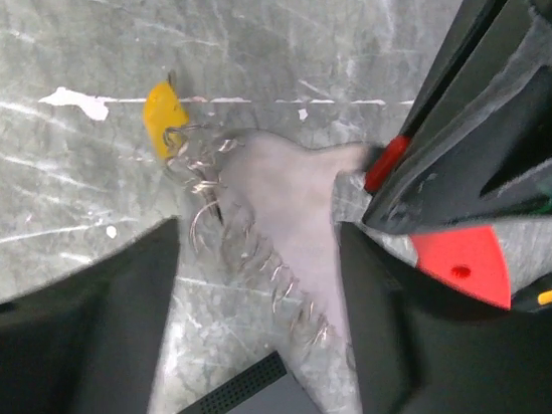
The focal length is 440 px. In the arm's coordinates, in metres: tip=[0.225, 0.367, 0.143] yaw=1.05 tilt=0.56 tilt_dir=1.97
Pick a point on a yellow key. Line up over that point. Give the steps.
Yellow key: pixel (165, 120)
Where the gripper would land: (251, 214)
Error right in the image ≈ -0.014 m
Error up in the image ≈ 0.001 m
Image right, in the arm's axes = (cos(yaw), sin(yaw)) = (cos(1.05), sin(1.05)) = (0.498, 0.867)
Image up, in the arm's axes = (-sin(yaw), cos(yaw)) = (-0.867, 0.498)
Move = error right * image right + error up * image up = -0.014 * (0.498, 0.867) + 0.001 * (-0.867, 0.498) = (-0.008, -0.012) m
New position = tip + move = (0.225, 0.367) + (-0.008, -0.012) = (0.217, 0.355) m
Distance to move = sqrt((-0.008)^2 + (-0.012)^2) = 0.014 m
Lined up already (within 0.02 m)? 0.014 < 0.02, so yes
